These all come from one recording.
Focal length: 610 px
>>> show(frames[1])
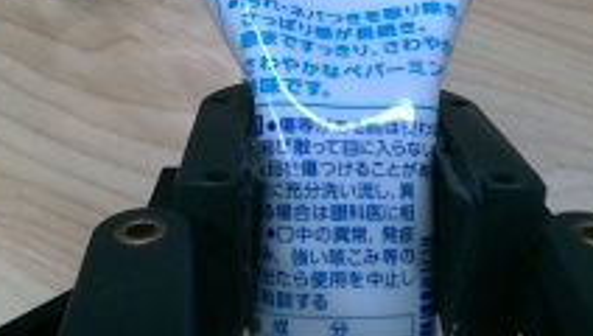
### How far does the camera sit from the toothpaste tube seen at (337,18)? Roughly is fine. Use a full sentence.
From the viewpoint of this photo, the toothpaste tube seen at (337,18) is 87 millimetres away.

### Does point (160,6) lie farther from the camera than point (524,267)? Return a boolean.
true

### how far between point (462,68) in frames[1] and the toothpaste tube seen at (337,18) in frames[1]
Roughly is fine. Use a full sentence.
As the crow flies, point (462,68) in frames[1] to the toothpaste tube seen at (337,18) in frames[1] is 132 millimetres.

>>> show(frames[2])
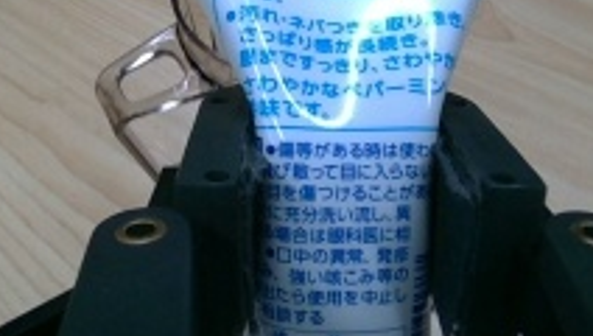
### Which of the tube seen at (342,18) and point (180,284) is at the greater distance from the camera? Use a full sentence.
Of the tube seen at (342,18) and point (180,284), the more remote from the camera is the tube seen at (342,18).

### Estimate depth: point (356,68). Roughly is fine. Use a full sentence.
The estimated depth of point (356,68) from the camera is 86 millimetres.

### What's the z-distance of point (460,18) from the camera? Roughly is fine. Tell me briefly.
Point (460,18) is at a depth of 86 millimetres.

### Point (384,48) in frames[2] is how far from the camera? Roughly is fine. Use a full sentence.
Measured from the camera, point (384,48) in frames[2] is 86 millimetres away.

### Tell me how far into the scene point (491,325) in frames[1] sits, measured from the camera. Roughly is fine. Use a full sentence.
The distance from the camera to point (491,325) in frames[1] is 81 millimetres.

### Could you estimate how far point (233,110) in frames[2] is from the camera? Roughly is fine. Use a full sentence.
The range from the camera to point (233,110) in frames[2] is 94 millimetres.

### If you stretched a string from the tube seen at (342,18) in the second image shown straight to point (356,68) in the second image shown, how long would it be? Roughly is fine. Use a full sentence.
The actual distance between the tube seen at (342,18) in the second image shown and point (356,68) in the second image shown is close to 7 millimetres.

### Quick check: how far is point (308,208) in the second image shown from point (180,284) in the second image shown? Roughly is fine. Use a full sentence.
The distance separating point (308,208) in the second image shown and point (180,284) in the second image shown is roughly 29 millimetres.

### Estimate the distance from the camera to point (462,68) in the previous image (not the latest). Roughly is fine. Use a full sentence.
By my estimate, point (462,68) in the previous image (not the latest) is 208 millimetres from the camera.

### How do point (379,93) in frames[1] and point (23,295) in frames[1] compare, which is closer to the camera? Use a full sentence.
Point (379,93) in frames[1] and point (23,295) in frames[1] differ in depth, and the closer of them is point (379,93) in frames[1].

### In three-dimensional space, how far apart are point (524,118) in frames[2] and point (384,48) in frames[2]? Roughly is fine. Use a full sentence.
The real-world distance between point (524,118) in frames[2] and point (384,48) in frames[2] is approximately 203 millimetres.

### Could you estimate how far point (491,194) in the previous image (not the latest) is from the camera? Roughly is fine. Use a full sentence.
The estimated depth of point (491,194) in the previous image (not the latest) from the camera is 74 millimetres.

